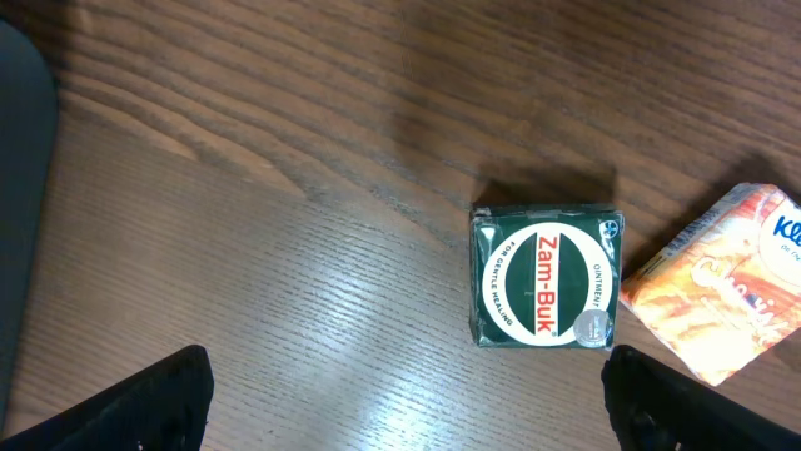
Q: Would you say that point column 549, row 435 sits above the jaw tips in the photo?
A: No.
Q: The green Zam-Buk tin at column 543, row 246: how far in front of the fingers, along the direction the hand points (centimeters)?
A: 8 cm.
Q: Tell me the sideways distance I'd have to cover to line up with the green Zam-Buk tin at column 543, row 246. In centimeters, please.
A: Right 6 cm.
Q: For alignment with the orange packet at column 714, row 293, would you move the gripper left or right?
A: Right.
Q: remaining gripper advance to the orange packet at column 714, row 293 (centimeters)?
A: 7 cm.
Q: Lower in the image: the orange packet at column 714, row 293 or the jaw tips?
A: The jaw tips.
